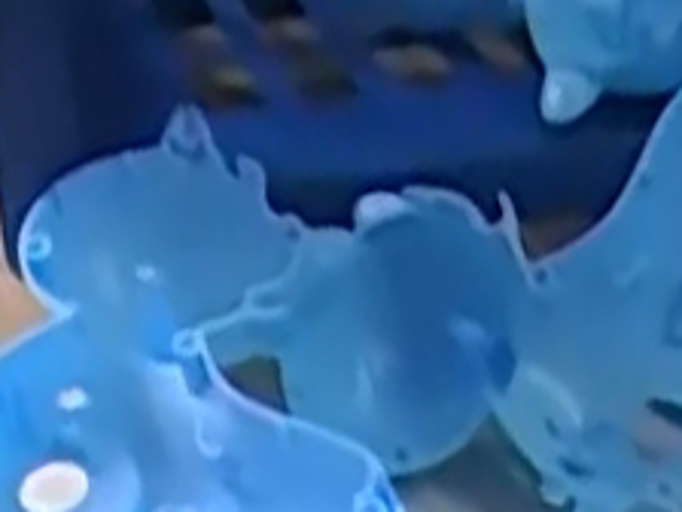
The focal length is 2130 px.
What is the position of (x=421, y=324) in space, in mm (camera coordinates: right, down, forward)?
(21, 17, 543)

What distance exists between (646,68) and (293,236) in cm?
11.6

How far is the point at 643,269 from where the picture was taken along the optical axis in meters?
0.531

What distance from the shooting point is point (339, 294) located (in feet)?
1.788

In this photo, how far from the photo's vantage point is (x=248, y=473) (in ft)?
1.638

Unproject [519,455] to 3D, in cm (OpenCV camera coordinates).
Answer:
(4.3, 4.8, 51.5)

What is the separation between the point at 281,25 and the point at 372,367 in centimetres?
22.9

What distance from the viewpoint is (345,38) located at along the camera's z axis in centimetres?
67.7

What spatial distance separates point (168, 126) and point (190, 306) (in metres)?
0.051

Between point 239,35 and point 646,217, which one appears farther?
point 239,35

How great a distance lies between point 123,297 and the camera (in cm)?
51.5

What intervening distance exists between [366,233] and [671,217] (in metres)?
0.079

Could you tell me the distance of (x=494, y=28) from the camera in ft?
2.145

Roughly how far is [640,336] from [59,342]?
14.5cm

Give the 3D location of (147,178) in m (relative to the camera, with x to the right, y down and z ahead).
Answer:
(-0.049, -0.020, 0.536)

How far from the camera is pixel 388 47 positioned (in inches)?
26.68

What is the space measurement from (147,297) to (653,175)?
0.127 meters

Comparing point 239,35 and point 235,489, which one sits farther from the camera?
point 239,35

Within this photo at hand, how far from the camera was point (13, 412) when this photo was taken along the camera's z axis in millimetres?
509

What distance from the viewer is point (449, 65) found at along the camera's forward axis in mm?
673
